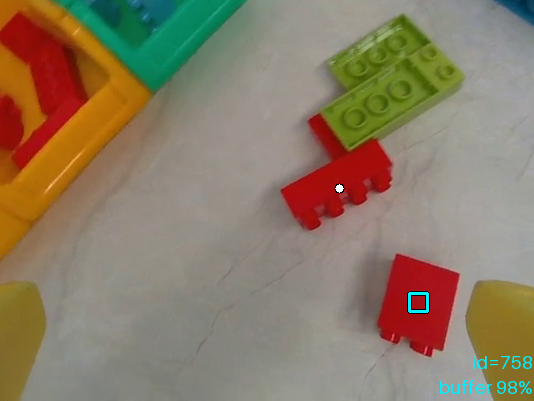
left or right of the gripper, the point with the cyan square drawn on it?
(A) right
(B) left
A
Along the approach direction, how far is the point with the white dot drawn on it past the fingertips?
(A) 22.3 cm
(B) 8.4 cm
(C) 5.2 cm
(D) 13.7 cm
D
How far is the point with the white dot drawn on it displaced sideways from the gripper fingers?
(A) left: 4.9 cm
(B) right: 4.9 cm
B
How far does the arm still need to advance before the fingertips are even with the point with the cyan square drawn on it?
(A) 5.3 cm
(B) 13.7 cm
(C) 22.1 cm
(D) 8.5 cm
D
